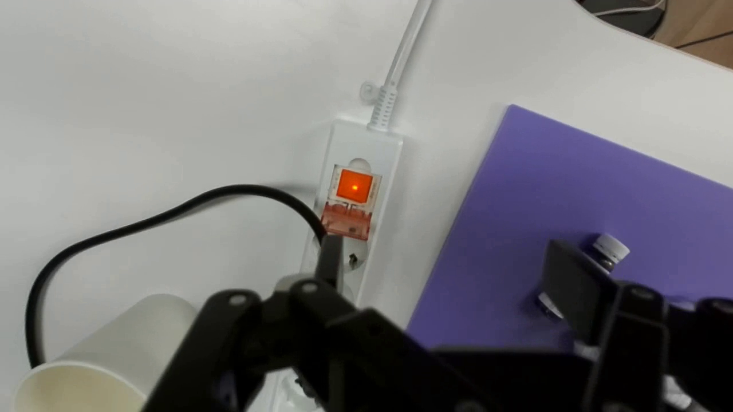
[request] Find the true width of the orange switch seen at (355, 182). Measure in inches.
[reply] I'd say 0.9 inches.
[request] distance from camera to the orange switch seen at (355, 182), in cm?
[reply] It's roughly 29.0 centimetres from the lens.
